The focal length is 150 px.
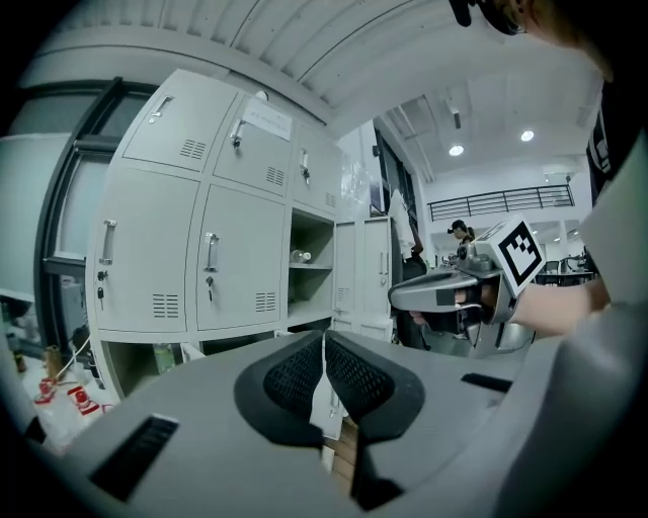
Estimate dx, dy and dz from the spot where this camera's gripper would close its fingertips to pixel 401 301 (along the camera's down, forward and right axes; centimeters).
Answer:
(0.1, 6.0, 8.6)

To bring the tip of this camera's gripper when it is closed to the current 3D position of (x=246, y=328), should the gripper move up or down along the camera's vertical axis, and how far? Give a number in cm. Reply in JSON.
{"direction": "down", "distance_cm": 17.1}

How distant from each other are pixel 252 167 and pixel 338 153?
558 millimetres

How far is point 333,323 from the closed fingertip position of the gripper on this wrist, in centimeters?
64.9

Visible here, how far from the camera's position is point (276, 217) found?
524 millimetres

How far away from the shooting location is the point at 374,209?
5.049 ft

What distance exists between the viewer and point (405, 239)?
131.8cm

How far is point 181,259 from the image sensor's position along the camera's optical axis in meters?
0.319

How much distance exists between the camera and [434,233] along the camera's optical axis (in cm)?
511.5

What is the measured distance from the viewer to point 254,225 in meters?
0.467

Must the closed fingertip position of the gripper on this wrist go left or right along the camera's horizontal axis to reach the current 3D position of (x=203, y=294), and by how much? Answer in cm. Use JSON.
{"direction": "left", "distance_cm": 34.1}

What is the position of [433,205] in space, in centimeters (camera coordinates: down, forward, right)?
(-208.2, 522.4, 442.1)

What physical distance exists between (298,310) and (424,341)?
1.577m

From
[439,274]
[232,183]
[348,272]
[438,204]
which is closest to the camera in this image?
[439,274]

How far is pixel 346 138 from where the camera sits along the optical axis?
1.681 meters

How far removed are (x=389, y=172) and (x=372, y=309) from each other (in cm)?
403.6

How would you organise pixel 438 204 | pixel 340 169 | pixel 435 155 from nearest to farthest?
pixel 340 169
pixel 435 155
pixel 438 204

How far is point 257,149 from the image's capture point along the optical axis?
1.539ft

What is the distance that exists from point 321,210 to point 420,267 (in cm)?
117.8

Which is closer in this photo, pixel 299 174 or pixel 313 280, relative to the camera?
pixel 299 174

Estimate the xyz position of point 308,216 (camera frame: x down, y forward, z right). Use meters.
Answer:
(-0.179, 0.645, -0.067)

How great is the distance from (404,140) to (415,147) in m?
0.510

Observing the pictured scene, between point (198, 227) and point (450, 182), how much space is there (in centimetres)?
752.8

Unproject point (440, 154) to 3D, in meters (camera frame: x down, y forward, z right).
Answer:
(-3.767, 4.134, 4.256)

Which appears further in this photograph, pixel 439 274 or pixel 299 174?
pixel 299 174

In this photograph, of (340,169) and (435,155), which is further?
(435,155)

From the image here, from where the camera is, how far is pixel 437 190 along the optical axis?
16.683ft
